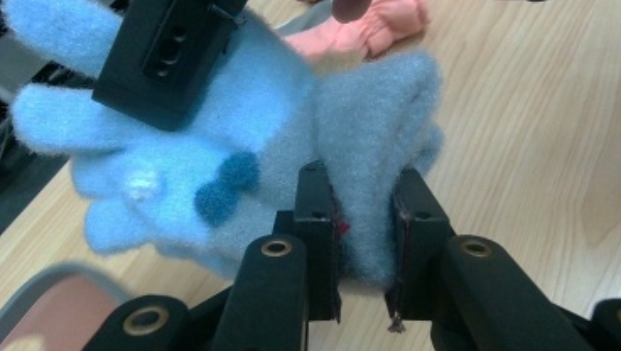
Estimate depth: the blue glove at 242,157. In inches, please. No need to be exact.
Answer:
Around 4 in.
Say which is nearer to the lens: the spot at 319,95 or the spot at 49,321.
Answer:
It looks like the spot at 319,95 is nearer.
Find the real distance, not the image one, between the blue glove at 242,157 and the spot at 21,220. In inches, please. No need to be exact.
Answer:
Approximately 16 in.
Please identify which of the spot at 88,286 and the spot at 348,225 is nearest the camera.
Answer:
The spot at 348,225 sits closer.
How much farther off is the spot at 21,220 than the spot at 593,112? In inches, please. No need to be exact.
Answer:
It's 6 in deeper.
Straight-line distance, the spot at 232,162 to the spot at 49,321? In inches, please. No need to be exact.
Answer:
Straight line: 8 in.
